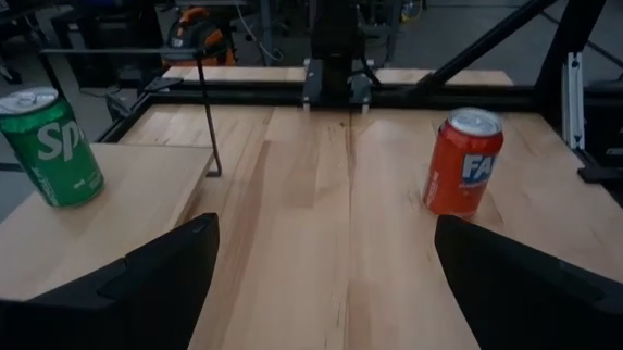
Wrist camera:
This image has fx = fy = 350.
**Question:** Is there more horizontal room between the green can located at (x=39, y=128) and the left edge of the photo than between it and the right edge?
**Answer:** No

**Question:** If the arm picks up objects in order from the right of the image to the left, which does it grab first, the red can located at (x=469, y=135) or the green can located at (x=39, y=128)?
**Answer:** The red can

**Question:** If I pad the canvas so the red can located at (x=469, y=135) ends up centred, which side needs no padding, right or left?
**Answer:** Left

